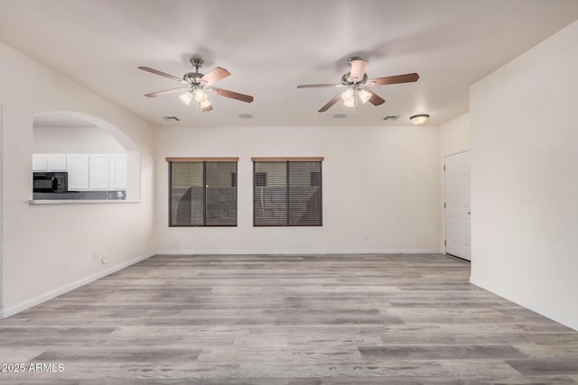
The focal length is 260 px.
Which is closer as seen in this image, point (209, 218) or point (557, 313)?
point (557, 313)

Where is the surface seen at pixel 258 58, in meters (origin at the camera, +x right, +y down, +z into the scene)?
(-0.33, -1.45, 2.82)

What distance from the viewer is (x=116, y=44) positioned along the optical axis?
255cm

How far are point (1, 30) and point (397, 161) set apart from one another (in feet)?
19.6

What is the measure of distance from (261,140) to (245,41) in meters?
3.16

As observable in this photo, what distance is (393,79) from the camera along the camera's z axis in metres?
2.65

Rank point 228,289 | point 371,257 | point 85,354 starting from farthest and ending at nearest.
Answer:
point 371,257 > point 228,289 > point 85,354

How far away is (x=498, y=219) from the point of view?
3150mm

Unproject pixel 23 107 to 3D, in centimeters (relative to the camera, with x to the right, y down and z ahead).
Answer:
(-280, -90, 278)

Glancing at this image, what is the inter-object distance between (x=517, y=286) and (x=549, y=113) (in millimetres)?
1843

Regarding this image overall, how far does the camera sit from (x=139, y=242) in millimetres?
4992

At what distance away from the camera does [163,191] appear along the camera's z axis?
5.62m

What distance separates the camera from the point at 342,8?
208 centimetres

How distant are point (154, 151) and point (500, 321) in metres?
6.14

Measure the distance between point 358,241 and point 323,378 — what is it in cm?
408

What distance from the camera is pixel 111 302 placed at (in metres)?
2.97

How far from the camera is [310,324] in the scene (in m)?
2.45

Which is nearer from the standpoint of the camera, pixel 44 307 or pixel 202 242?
pixel 44 307

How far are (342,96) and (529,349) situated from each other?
9.36 ft

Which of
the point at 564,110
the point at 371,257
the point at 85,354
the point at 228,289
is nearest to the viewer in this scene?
the point at 85,354

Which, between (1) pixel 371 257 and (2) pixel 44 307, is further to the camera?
(1) pixel 371 257

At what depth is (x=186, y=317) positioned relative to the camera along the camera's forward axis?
2596 mm

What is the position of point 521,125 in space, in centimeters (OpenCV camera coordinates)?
(253, -73, 285)
